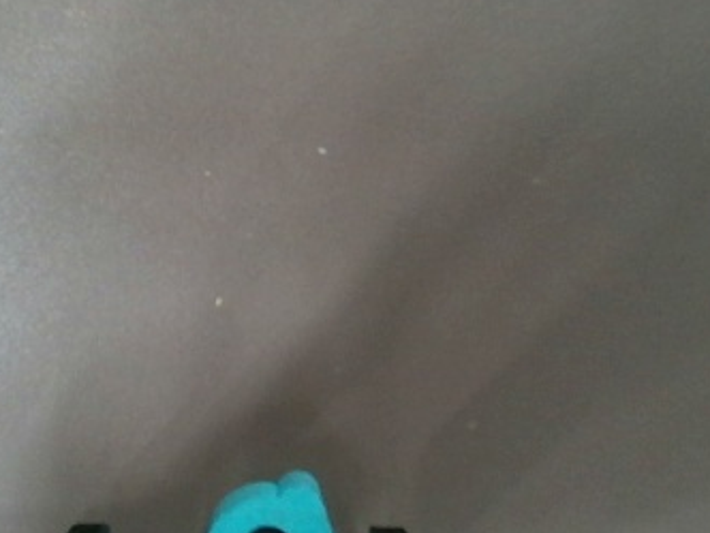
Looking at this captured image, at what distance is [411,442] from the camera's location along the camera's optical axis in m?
0.166

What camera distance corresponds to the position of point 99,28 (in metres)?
0.147

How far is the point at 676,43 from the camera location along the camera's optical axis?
16.3cm

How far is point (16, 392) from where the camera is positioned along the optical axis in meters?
0.153

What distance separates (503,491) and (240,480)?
0.175 feet

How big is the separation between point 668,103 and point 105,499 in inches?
5.27

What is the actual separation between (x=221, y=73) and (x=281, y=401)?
6.3 centimetres

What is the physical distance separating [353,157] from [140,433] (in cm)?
6.7

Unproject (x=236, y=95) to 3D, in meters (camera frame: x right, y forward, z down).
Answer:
(-0.022, 0.152, -0.032)

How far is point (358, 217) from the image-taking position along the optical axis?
6.24 inches

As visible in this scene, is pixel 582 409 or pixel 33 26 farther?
pixel 582 409

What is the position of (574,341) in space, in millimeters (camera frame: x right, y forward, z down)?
(43, 168, 15)

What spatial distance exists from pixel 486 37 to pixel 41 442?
11.4 centimetres

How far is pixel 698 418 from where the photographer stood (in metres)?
0.174

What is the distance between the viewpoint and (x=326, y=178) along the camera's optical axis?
15.7 centimetres

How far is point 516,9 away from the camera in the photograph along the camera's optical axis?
0.519ft

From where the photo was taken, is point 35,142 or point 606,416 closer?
point 35,142

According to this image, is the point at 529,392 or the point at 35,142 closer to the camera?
the point at 35,142

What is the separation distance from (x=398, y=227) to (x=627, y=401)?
0.059 m

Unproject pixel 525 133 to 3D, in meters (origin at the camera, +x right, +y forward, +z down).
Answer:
(0.032, 0.161, -0.025)

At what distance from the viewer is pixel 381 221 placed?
0.523 feet
